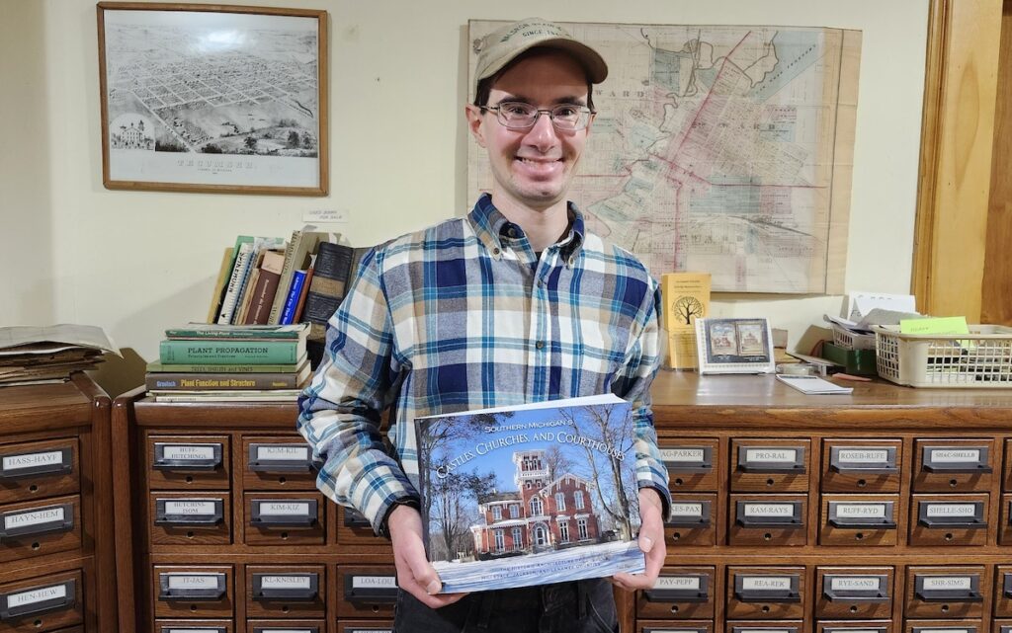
depth of the book cover at pixel (x=531, y=494)
(Unit: metres)
About 1.100 meters.

What is the distance between the camera and point (x=538, y=153) in metres?
The depth is 1.169 meters.

What's the depth of point (x=795, y=434) in this frame in metres?
Estimated at 1.818 meters.

I'd like the distance from the camera to the tan baseball cap at pixel (x=530, y=39). (Unit: metres)
That's 1.136 meters.

